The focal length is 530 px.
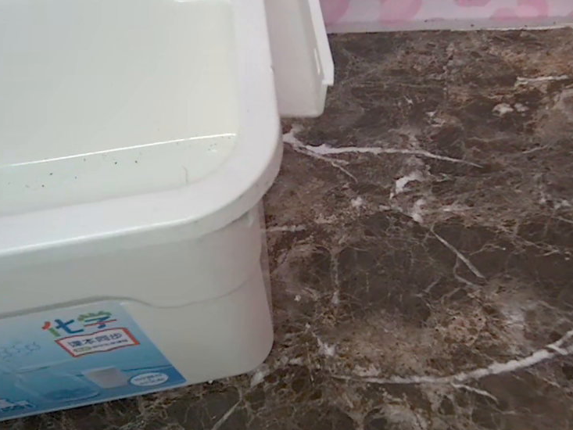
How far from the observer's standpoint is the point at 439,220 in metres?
0.351

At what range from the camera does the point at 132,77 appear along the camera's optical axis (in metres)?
0.373

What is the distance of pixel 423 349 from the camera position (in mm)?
300

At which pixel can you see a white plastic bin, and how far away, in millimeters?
(10, 254), 156 millimeters

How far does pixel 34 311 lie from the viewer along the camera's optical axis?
207 mm

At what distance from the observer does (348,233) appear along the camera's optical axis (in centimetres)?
35.5

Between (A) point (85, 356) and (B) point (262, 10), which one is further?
(A) point (85, 356)

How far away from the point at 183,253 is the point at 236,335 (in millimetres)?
82

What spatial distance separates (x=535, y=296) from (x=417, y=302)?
7.3 centimetres

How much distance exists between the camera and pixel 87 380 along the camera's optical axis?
0.268 meters

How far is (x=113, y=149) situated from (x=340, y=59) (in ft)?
0.647

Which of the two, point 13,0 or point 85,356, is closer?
point 85,356

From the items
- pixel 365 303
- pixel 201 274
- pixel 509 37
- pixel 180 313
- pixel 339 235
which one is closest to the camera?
pixel 201 274

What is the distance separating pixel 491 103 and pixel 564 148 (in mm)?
67

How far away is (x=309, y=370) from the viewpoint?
0.995 feet

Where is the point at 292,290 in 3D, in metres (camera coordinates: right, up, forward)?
(0.006, -0.046, 0.335)

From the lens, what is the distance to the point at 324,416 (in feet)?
0.939

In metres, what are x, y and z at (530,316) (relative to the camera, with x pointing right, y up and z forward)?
(0.149, -0.058, 0.303)
